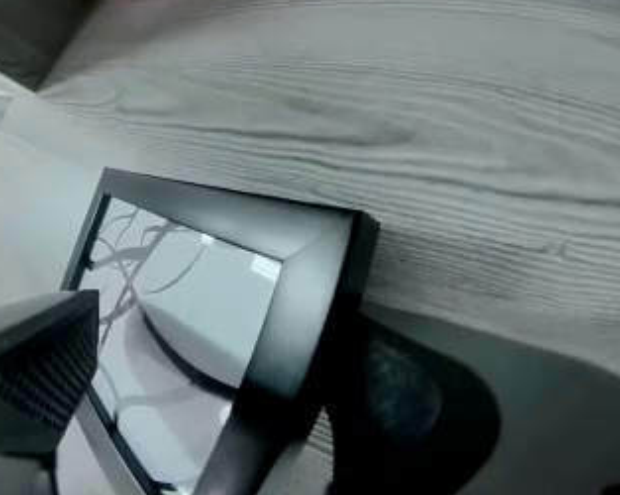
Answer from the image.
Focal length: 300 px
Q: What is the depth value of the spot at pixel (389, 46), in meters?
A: 0.128 meters
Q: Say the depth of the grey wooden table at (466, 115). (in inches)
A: 4.7 inches
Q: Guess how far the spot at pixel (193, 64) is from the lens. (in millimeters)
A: 154 millimeters
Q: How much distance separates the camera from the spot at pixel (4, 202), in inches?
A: 7.5 inches
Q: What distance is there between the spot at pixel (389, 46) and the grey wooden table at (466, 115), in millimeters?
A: 50 millimeters
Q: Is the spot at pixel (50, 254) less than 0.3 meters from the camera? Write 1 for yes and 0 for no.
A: 1
